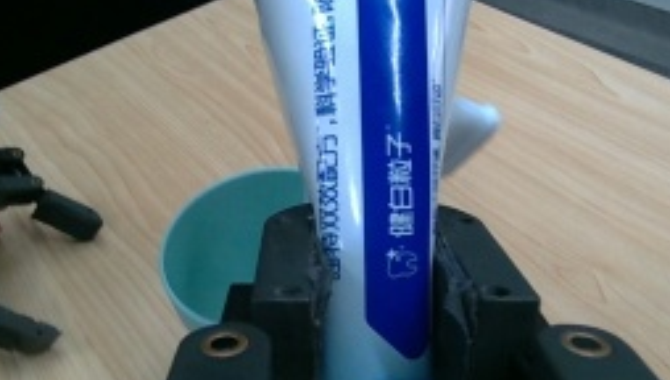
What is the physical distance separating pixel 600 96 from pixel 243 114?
0.895ft

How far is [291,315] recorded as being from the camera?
0.07 meters

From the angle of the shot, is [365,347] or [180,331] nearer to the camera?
[365,347]

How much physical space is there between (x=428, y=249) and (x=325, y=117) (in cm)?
2.4

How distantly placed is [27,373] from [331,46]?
0.994ft

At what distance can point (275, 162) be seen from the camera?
0.41 meters

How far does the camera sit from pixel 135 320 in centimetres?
32.2

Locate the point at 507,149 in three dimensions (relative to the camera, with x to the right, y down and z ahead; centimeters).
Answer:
(12.0, -2.8, 40.6)

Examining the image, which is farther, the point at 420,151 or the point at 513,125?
the point at 513,125

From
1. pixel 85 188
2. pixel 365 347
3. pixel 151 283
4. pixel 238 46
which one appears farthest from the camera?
pixel 238 46

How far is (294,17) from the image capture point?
81 millimetres

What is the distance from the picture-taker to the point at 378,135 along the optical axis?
7.9cm

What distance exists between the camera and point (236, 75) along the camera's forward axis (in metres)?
0.50

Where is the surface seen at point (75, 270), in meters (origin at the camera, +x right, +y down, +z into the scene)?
(-0.163, 0.050, 0.352)

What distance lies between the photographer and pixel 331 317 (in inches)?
3.21

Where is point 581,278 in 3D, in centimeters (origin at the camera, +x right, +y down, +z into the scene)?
(13.8, 5.0, 32.3)

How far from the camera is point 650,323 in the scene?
30.0cm

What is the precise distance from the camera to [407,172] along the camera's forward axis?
0.262ft

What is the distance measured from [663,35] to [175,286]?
1.68 m

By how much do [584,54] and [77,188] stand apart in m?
0.41

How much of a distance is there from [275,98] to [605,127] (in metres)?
0.25

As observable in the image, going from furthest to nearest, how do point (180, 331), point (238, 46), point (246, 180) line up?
point (238, 46), point (180, 331), point (246, 180)

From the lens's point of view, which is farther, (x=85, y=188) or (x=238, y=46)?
(x=238, y=46)
